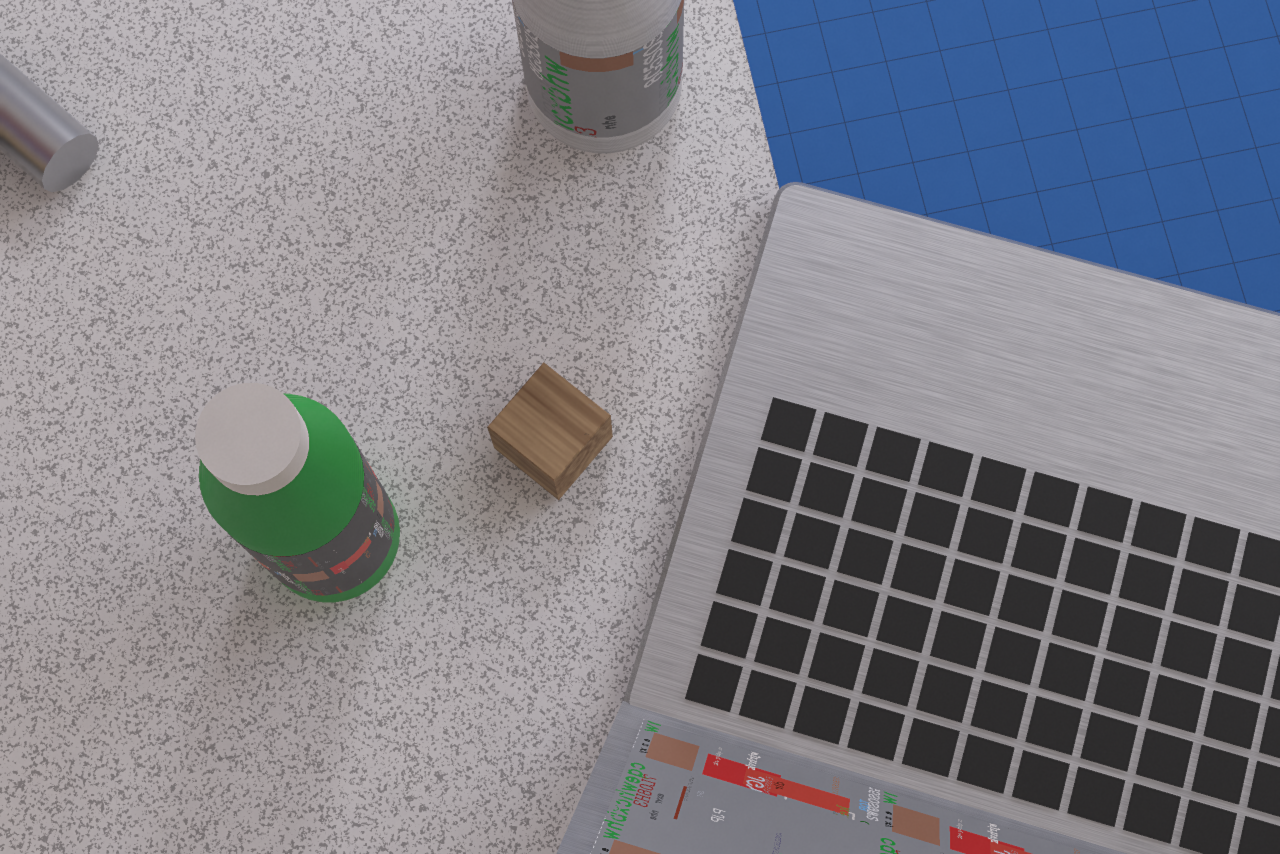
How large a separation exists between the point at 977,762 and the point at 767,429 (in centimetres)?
13.5

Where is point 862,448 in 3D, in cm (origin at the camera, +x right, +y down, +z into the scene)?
(7.8, 0.8, 66.5)

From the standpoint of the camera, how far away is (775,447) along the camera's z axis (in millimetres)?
666

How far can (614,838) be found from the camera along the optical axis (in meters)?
0.547

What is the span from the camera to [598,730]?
2.143 feet

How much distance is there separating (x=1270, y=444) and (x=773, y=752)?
206 mm

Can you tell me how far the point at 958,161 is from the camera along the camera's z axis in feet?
2.316

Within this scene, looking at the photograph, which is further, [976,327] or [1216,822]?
[976,327]

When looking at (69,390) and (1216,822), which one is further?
(69,390)

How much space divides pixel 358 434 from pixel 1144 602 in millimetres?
282

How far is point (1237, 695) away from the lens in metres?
0.641

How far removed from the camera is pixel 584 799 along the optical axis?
1.860 feet

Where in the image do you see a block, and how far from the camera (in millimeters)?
(551, 431), 650 millimeters

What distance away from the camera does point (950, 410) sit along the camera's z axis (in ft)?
2.193

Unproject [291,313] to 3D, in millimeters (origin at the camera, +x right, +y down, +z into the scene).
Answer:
(-128, -42, 694)

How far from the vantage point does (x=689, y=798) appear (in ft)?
1.917

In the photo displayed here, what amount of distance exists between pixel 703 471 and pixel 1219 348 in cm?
18.9

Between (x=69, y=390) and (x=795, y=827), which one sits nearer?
(x=795, y=827)
